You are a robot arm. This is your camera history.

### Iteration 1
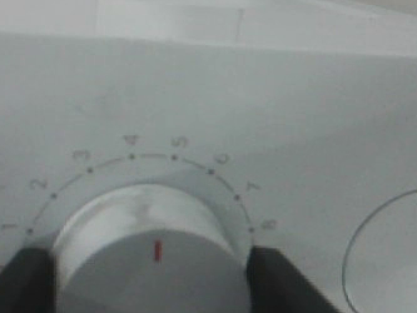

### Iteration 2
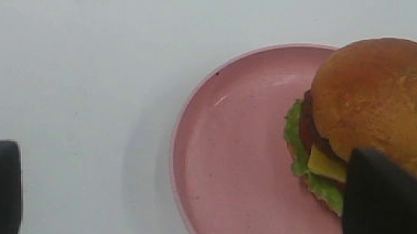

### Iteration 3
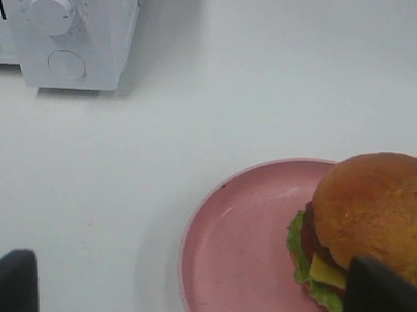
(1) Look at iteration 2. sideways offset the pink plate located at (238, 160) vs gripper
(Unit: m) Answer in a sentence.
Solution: To be in line with the pink plate located at (238, 160), the fingertips should slide 0.039 m to the right.
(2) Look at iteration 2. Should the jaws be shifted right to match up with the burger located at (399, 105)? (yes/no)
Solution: yes
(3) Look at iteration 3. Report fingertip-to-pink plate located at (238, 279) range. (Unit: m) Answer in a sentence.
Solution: Measured from the fingertips, the pink plate located at (238, 279) is 0.265 m away.
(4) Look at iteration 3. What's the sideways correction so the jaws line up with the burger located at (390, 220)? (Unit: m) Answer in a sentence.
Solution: For the fingers to line up with the burger located at (390, 220), the hand should shift 0.117 m to the right.
